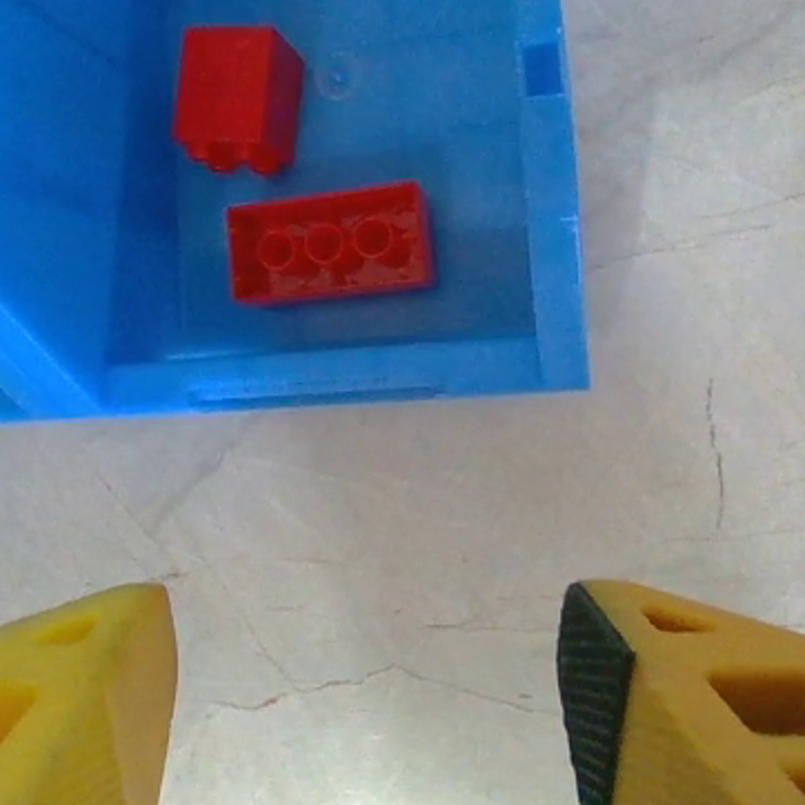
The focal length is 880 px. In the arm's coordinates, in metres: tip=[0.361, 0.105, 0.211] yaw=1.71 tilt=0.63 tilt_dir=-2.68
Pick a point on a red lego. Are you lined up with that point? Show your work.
Red lego: at (343, 243)
Going straight down, the gripper lands at: (505, 489)
Gap right in the picture: about -0.047 m
Gap up in the picture: about 0.078 m
Picture right, in the arm's axes = (cos(yaw), sin(yaw)) = (cos(1.71), sin(1.71)) = (-0.139, 0.990)
Picture up, in the arm's axes = (-sin(yaw), cos(yaw)) = (-0.990, -0.139)
Move = gap right * picture right + gap up * picture up = -0.047 * (-0.139, 0.990) + 0.078 * (-0.990, -0.139) = (-0.071, -0.057) m
Target = tip + move = (0.361, 0.105) + (-0.071, -0.057) = (0.290, 0.048) m
Distance to move = sqrt((-0.071)^2 + (-0.057)^2) = 0.091 m
Lined up (within 0.02 m)? 0.091 >= 0.02, so no
